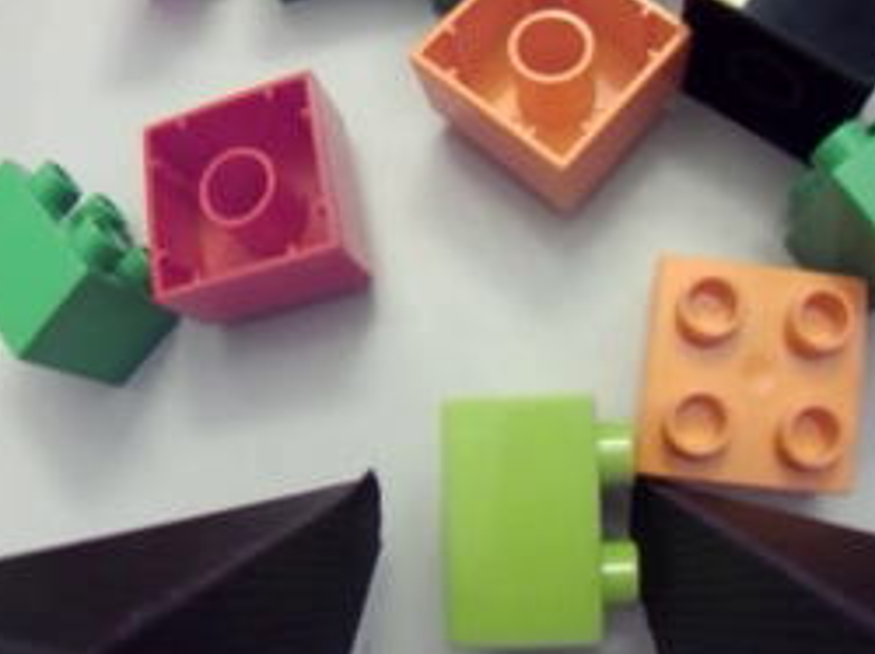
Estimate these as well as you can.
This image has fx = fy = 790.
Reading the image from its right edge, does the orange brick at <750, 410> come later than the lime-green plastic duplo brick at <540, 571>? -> No
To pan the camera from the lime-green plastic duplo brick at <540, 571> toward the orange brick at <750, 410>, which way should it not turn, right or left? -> Left
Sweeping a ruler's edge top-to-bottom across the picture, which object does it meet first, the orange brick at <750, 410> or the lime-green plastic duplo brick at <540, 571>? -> The orange brick
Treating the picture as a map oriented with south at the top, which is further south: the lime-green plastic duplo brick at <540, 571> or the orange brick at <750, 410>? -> The orange brick
